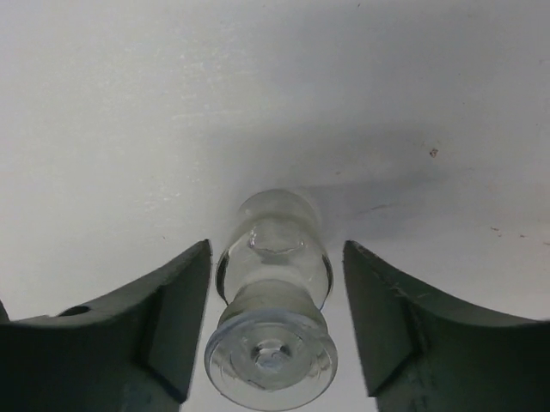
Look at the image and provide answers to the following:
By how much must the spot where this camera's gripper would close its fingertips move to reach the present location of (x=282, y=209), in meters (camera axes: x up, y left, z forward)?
(0.016, -0.003, 0.011)

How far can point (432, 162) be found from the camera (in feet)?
0.542

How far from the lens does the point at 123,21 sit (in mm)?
143

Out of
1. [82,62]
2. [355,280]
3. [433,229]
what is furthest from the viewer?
[433,229]

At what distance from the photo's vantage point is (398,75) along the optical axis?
15.0 centimetres

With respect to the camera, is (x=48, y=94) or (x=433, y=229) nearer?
(x=48, y=94)

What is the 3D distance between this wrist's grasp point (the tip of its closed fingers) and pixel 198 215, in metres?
0.052

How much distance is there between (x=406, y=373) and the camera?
0.252ft

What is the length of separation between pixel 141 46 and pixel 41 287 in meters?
0.152

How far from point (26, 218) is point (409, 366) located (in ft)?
0.654

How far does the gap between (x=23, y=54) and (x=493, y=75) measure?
0.693 ft

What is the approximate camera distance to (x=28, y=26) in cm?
14.5

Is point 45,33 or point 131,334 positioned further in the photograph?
point 45,33

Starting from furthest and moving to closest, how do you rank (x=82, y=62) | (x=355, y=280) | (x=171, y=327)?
(x=82, y=62) > (x=355, y=280) > (x=171, y=327)

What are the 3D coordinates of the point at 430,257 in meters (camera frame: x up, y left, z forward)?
(-0.027, -0.084, 0.186)

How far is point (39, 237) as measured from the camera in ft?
0.606

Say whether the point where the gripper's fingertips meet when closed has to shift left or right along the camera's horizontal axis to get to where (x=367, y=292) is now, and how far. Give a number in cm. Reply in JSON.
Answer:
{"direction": "right", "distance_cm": 3.0}

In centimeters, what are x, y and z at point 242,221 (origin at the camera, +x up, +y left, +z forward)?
(-0.7, 1.8, 17.0)

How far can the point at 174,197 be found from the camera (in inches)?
6.86

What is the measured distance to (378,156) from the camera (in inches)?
6.48

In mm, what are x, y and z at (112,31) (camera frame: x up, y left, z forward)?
(77, 73, 145)

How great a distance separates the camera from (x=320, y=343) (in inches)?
3.59

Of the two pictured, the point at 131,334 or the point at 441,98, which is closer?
the point at 131,334

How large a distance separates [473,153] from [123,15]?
0.566ft

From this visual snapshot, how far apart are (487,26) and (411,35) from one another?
0.032 m

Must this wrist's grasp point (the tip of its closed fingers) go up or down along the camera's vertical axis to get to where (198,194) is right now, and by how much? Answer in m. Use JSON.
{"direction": "up", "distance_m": 0.024}

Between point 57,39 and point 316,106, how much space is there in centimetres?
11.9
